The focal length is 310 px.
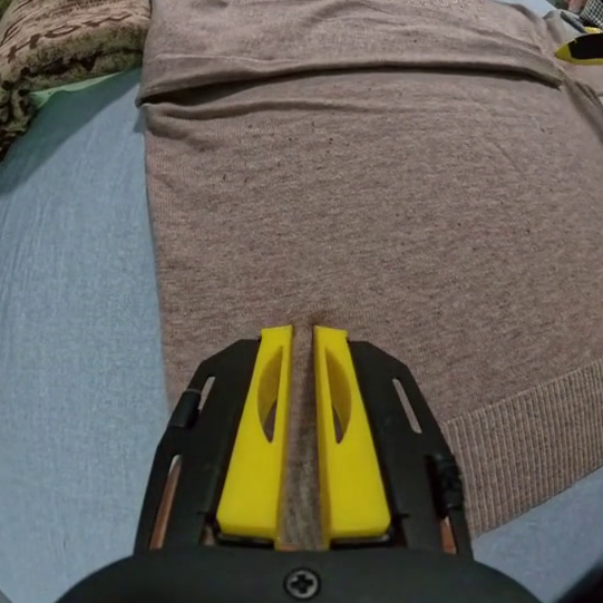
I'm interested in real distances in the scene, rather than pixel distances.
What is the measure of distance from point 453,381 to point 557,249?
14.6 centimetres

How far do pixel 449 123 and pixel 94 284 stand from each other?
1.007ft

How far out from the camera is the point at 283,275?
0.636 ft

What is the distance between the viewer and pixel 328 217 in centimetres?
20.4

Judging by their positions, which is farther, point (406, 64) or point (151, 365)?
point (406, 64)

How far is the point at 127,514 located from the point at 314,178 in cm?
26.1

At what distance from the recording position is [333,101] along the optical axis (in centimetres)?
23.1

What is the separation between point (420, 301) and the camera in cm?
18.9

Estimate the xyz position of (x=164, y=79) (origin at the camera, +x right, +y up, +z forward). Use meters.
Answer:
(-0.122, 0.203, 0.232)

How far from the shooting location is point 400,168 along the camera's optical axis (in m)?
0.21

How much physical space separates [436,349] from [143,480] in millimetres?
204

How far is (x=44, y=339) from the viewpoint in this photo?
0.19m

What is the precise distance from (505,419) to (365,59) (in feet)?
1.04

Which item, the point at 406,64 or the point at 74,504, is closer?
the point at 74,504

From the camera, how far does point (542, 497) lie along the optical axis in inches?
5.98

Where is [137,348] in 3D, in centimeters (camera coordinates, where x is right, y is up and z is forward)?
(-10.7, -2.8, 18.7)

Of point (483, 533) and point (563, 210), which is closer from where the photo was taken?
point (483, 533)

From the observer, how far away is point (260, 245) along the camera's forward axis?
0.654 ft

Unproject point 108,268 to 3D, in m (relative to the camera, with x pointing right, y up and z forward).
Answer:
(-0.138, 0.027, 0.202)

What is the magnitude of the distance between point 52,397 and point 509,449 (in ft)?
1.05

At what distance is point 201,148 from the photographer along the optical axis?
22.1 centimetres
